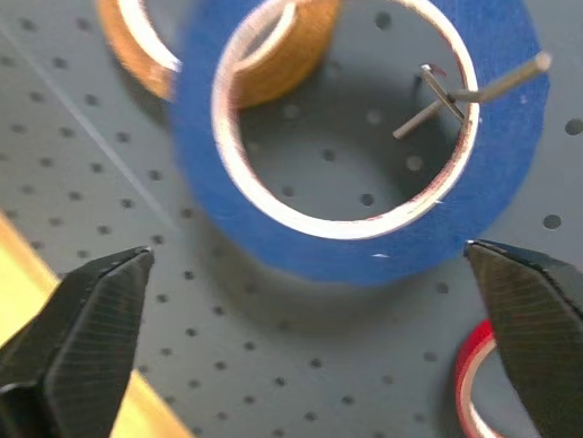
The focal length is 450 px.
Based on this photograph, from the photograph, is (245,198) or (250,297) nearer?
(245,198)

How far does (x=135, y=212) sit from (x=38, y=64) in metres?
0.085

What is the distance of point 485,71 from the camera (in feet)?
0.410

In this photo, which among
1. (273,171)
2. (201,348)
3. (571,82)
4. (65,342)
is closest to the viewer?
(65,342)

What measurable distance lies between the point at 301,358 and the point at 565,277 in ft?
0.502

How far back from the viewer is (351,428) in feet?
0.720

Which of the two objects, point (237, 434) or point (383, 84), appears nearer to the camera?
point (383, 84)

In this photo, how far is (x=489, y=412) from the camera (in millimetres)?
189

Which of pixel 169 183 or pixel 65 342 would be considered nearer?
pixel 65 342

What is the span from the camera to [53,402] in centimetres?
5.9

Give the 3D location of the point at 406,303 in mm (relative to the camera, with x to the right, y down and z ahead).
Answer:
(48, 35, 189)

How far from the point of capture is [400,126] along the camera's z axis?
0.162 m

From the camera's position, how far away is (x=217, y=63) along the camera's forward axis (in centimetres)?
14.0

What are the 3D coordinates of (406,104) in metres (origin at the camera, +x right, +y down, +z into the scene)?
(0.041, -0.040, 0.159)

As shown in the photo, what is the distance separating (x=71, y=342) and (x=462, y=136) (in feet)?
0.393

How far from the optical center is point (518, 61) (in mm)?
123

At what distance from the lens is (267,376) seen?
0.740 ft

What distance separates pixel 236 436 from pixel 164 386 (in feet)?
0.163

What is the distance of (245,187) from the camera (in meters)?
0.149

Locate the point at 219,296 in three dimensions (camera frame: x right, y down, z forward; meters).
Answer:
(-0.036, 0.038, 0.219)

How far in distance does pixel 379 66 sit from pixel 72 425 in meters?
0.141

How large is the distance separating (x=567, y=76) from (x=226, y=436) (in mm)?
236

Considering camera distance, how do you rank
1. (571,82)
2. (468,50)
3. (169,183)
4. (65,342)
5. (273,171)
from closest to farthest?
(65,342) < (468,50) < (571,82) < (273,171) < (169,183)
